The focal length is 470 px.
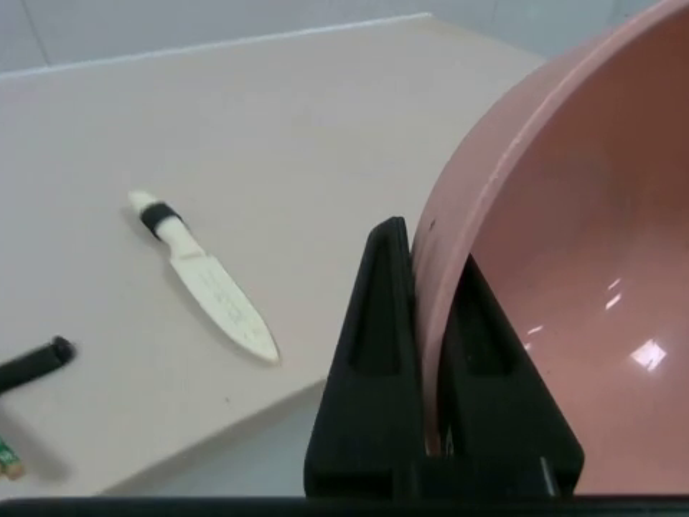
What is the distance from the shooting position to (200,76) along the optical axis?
672 millimetres

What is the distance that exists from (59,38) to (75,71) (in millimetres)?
41

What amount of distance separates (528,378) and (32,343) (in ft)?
1.047

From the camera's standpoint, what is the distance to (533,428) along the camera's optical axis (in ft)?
0.215

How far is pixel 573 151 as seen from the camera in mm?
130

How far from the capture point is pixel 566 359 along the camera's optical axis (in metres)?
0.151

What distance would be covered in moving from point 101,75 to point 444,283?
721mm

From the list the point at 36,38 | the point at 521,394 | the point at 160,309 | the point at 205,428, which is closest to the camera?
the point at 521,394

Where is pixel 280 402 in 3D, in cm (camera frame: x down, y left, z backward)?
(8.1, 3.5, -26.6)

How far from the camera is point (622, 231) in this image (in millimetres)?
148

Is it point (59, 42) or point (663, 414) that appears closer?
point (663, 414)

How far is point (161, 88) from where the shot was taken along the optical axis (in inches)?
25.38

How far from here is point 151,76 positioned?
0.676 meters

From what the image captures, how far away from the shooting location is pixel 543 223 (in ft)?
0.461

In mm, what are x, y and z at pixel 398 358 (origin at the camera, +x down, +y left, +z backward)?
(17, -9, -80)

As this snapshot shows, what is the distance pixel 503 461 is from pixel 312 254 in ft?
1.018

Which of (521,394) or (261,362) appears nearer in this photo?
(521,394)

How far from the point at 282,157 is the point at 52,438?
32.8 centimetres

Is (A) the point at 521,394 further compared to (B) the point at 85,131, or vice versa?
(B) the point at 85,131

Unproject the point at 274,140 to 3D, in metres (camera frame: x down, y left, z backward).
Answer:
(-0.132, 0.076, -0.533)

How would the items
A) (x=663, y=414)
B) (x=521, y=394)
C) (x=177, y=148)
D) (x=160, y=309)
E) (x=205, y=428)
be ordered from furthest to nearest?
(x=177, y=148) > (x=160, y=309) > (x=205, y=428) > (x=663, y=414) > (x=521, y=394)

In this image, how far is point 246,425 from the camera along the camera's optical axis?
265 millimetres

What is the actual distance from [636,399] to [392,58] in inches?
27.65
